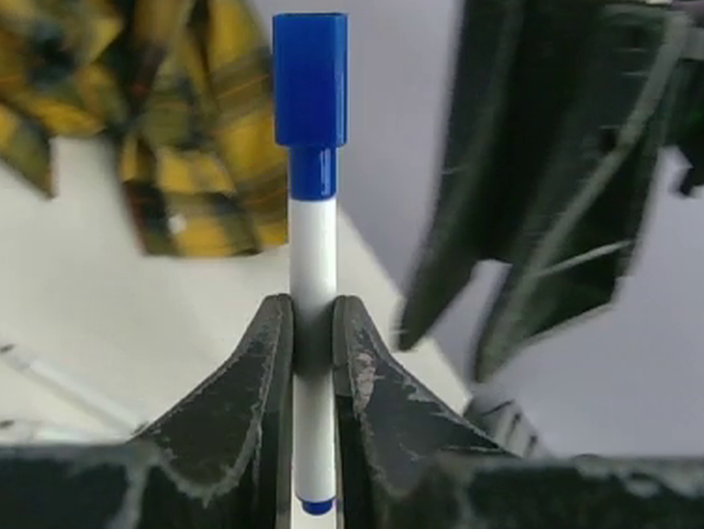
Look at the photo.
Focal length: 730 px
> Looking from the camera, how much further away is point 144,369 than point 316,174 in inches?
11.2
> So how much further back is point 417,23 than point 198,85, then in inches?
6.4
> Which is nearer to us in this shot, point 6,436 or point 234,122?
point 6,436
